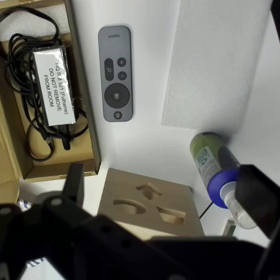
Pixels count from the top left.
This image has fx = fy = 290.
[request] What is the depth value of the surface at [216, 61]? Use a full sentence.
[reply] The depth of the surface at [216, 61] is 16.4 inches.
[request] Which has more distance from the camera: the surface at [153, 149] or the bottle located at [214, 167]? Use a full sentence.
[reply] Comparing how far the bottle located at [214, 167] and the surface at [153, 149] are from the camera, the farther is the surface at [153, 149].
[request] What's the camera's distance to the surface at [3, 208]? Use a full sentence.
[reply] The estimated depth of the surface at [3, 208] from the camera is 4.0 inches.
[request] Find the distance between the surface at [136, 203] and the camera. Use a full sentence.
[reply] The surface at [136, 203] sits 15.9 inches from the camera.
